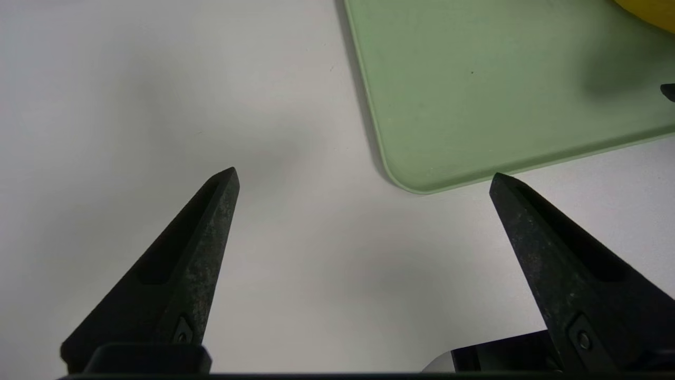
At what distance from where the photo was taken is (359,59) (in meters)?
0.28

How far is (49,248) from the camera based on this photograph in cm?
30.6

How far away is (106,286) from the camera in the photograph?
1.005ft

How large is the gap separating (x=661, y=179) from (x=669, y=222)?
0.121ft

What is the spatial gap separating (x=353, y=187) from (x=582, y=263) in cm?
21.2

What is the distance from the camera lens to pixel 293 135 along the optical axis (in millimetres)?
287

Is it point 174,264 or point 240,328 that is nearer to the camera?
point 174,264

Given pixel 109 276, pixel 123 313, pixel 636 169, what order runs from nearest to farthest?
pixel 123 313
pixel 636 169
pixel 109 276

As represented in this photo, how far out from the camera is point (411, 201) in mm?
287

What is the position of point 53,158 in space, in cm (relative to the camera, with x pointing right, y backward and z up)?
(-25.1, -29.8, 3.0)

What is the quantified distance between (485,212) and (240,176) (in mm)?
210

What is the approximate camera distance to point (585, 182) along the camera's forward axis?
0.917ft

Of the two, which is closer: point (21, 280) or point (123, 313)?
point (123, 313)

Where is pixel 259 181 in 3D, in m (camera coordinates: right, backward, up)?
(-0.067, -0.292, 0.009)

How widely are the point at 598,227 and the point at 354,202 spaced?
0.21 meters

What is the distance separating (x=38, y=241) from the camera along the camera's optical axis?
30.6 centimetres

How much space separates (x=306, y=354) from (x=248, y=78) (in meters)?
0.24

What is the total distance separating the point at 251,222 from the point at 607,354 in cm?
26.0

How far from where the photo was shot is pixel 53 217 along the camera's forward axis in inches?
11.93

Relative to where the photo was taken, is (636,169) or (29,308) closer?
(636,169)

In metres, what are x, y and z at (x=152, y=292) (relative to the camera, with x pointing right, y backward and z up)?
(-0.040, -0.073, -0.022)

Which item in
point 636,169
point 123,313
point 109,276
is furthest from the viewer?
point 109,276

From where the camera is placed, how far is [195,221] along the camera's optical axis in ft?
0.31
